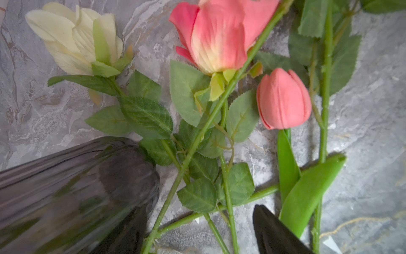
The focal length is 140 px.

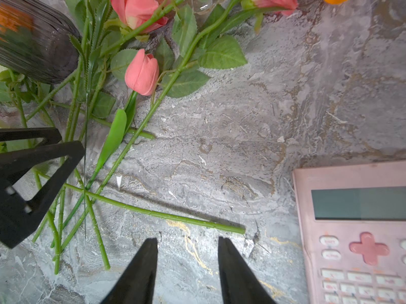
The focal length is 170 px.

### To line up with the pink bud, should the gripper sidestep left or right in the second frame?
Left

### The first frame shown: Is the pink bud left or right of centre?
Right

